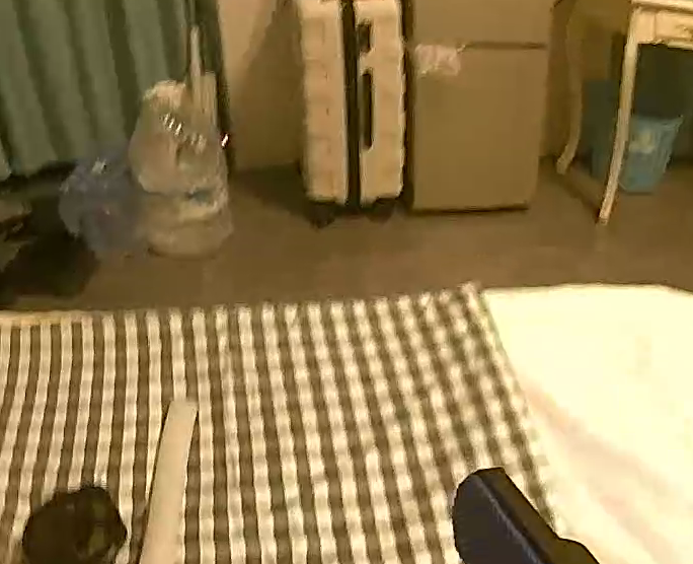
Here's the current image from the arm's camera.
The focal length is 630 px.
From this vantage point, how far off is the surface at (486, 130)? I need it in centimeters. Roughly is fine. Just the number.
162
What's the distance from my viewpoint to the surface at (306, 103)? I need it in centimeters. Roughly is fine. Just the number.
153
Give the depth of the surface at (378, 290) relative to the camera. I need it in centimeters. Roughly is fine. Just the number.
151
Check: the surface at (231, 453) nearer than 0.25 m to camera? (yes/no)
No
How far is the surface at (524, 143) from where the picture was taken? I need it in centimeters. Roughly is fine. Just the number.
167
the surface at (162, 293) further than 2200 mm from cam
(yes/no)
No
